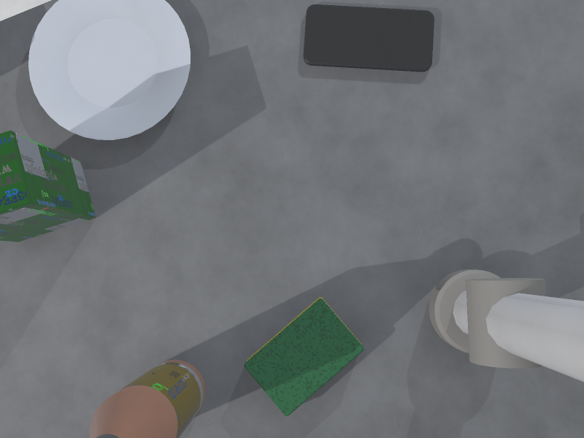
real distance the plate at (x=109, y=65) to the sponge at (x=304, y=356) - 0.386 m
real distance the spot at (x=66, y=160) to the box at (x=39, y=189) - 0.093 m
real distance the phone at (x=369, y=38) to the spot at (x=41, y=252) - 0.432 m
